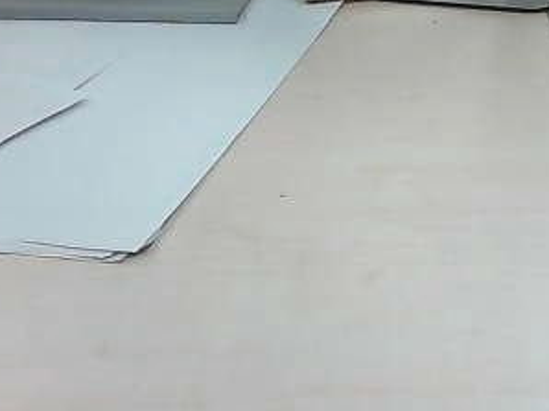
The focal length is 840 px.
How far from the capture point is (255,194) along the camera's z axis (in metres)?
0.374

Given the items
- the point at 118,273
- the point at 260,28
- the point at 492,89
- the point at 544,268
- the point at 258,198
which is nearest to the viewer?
the point at 544,268

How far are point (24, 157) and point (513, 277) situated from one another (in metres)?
0.241

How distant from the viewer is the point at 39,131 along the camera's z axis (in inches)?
17.37

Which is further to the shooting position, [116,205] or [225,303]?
[116,205]

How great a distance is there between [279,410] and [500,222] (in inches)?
5.03

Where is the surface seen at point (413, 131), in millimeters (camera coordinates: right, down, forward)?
(67, -36, 403)

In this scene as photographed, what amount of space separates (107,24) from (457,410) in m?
0.377

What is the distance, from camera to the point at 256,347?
29.5 centimetres

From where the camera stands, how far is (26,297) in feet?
1.097

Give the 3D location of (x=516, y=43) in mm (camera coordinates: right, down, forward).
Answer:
(140, -94, 475)

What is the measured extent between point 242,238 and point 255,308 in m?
0.045

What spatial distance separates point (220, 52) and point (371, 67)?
0.092 metres

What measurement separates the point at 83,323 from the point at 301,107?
0.171 metres

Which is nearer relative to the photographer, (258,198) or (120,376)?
(120,376)

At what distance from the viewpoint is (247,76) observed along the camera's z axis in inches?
18.53

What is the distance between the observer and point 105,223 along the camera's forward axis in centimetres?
36.8

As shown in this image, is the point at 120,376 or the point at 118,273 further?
the point at 118,273

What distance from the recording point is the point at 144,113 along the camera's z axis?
447 mm

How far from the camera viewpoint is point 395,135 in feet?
1.319

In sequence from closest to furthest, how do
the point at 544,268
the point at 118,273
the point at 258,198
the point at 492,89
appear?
the point at 544,268
the point at 118,273
the point at 258,198
the point at 492,89

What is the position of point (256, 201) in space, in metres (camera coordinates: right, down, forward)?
(-0.007, -0.002, 0.369)

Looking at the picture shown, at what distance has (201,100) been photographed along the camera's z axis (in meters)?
0.453
